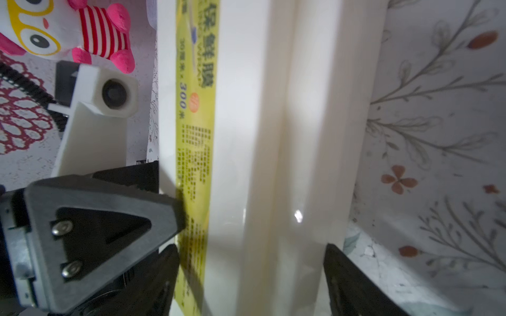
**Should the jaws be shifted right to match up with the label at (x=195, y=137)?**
No

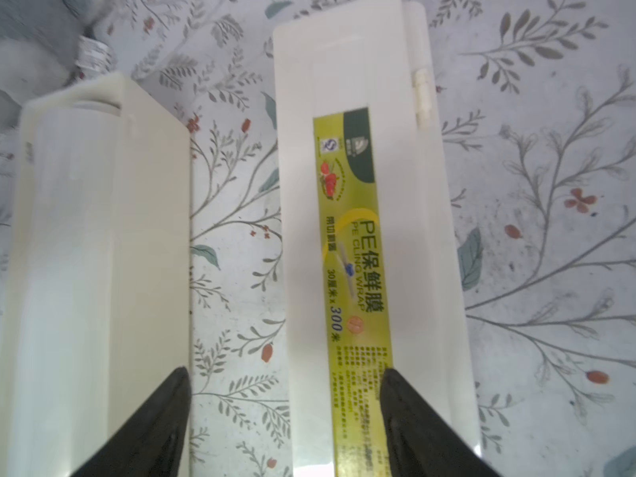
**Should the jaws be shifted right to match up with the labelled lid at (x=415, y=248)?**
Yes

